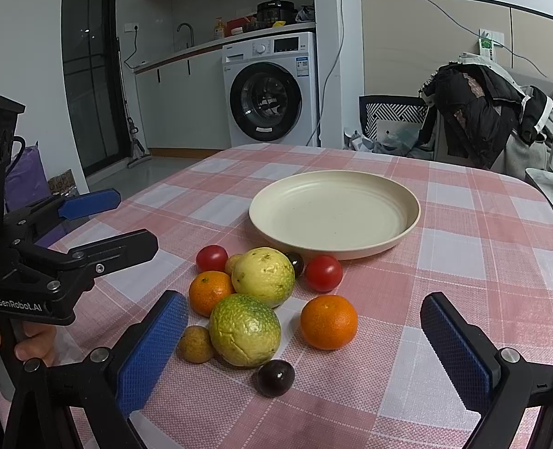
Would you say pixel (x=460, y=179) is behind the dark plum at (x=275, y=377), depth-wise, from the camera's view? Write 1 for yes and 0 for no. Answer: 1
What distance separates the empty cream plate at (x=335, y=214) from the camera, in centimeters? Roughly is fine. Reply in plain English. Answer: The z-distance from the camera to the empty cream plate at (x=335, y=214) is 34 centimeters.
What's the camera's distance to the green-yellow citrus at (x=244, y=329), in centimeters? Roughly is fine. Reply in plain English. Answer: The estimated depth of the green-yellow citrus at (x=244, y=329) from the camera is 16 centimeters.
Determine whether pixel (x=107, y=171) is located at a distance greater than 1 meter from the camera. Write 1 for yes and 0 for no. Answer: 1
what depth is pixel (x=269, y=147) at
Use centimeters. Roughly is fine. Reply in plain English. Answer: The camera sees pixel (x=269, y=147) at a depth of 63 centimeters.
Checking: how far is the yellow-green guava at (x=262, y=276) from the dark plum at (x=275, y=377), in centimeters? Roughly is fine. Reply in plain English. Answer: A string stretched from the yellow-green guava at (x=262, y=276) to the dark plum at (x=275, y=377) would measure 7 centimeters.
